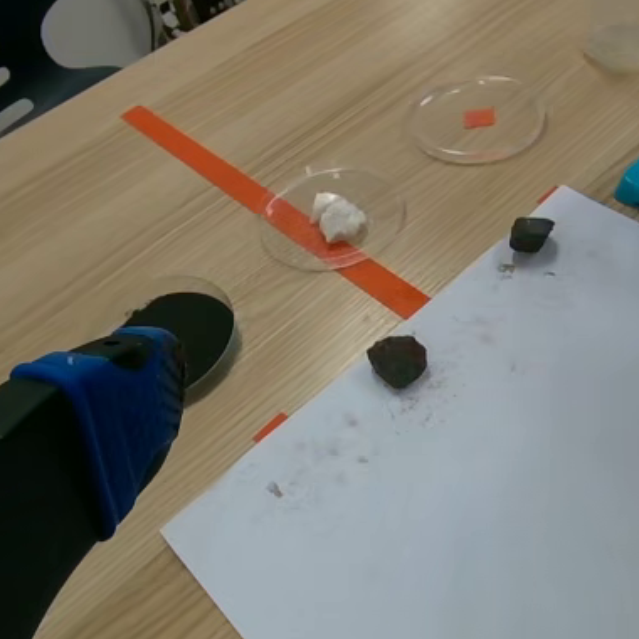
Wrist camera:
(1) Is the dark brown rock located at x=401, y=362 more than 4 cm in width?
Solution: no
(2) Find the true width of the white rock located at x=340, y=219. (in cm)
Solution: about 2.8 cm
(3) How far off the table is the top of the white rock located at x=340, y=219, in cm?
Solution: about 1.7 cm
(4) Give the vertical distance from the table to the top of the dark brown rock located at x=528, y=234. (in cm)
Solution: about 1.7 cm
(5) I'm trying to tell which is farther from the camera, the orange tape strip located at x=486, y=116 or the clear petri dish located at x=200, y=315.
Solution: the orange tape strip
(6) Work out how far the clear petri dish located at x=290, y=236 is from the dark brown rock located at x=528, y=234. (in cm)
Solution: about 14.4 cm
